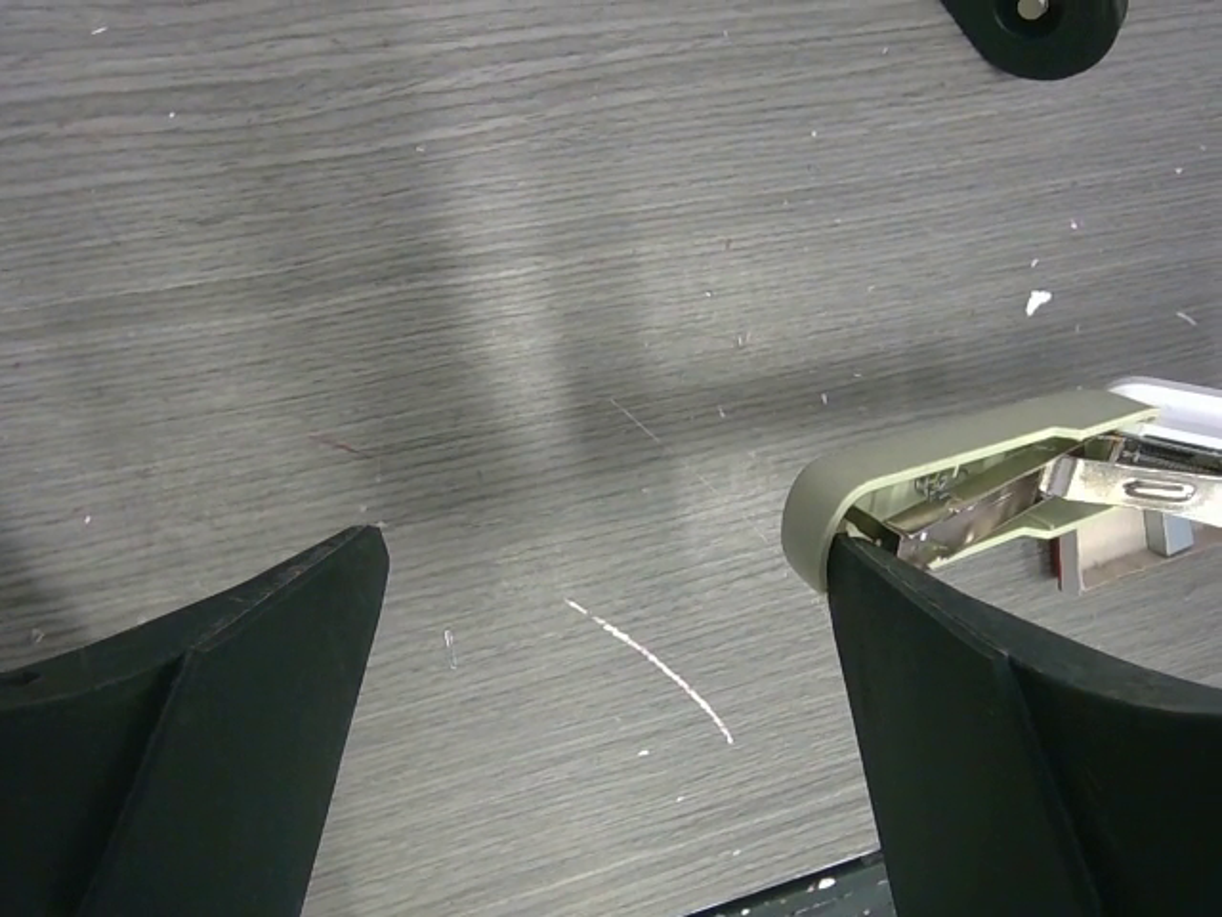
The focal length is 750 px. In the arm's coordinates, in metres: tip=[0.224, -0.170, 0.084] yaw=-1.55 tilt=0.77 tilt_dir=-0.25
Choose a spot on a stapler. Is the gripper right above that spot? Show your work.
Stapler: pixel (1079, 469)
Going straight down, the gripper lands at: (539, 483)
Gap right in the picture ≈ 0.110 m
Gap up in the picture ≈ 0.013 m
Picture right, in the arm's axes = (cos(yaw), sin(yaw)) = (cos(-1.55), sin(-1.55)) = (0.021, -1.000)
Picture up, in the arm's axes = (-sin(yaw), cos(yaw)) = (1.000, 0.021)
Move = gap right × picture right + gap up × picture up = 0.110 × (0.021, -1.000) + 0.013 × (1.000, 0.021) = (0.015, -0.110) m
Goal = tip + move = (0.224, -0.170) + (0.015, -0.110) = (0.239, -0.280) m
Distance to move = √(0.015² + (-0.110)²) = 0.111 m
Lined up (within 0.02 m)? 0.111 ≥ 0.02, so no
